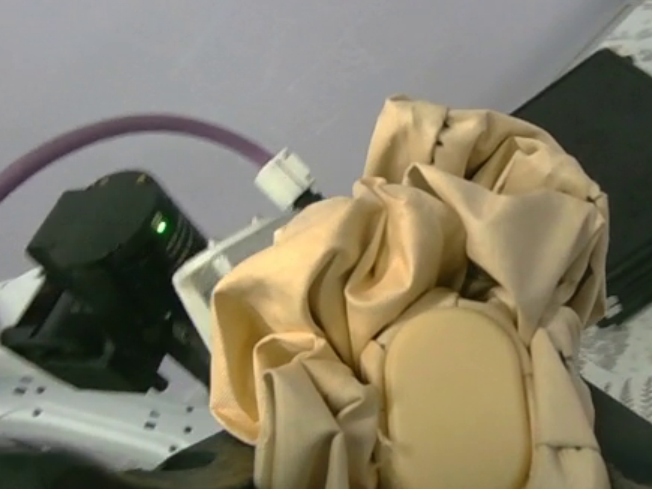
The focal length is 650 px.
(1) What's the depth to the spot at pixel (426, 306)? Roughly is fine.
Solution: About 3 inches
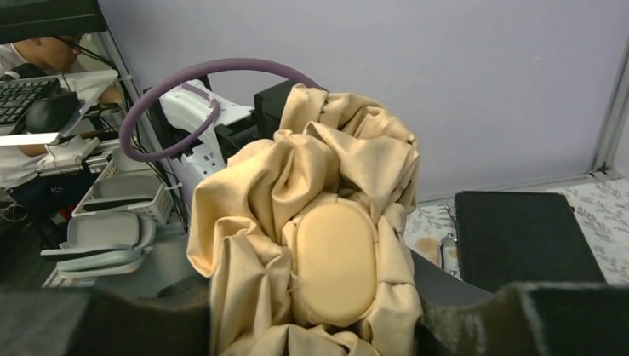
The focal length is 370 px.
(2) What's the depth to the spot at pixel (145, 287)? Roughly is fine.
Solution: About 30 inches
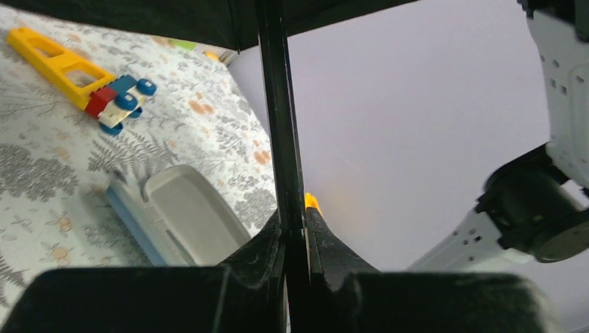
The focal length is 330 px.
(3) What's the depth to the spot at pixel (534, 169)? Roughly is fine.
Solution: About 13 inches
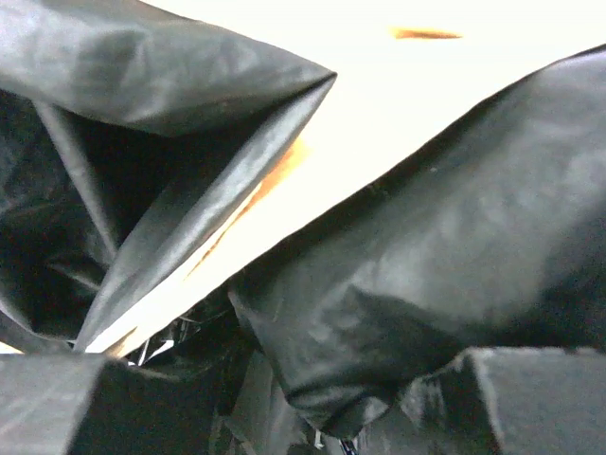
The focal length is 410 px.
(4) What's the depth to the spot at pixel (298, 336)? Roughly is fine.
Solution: About 3 inches
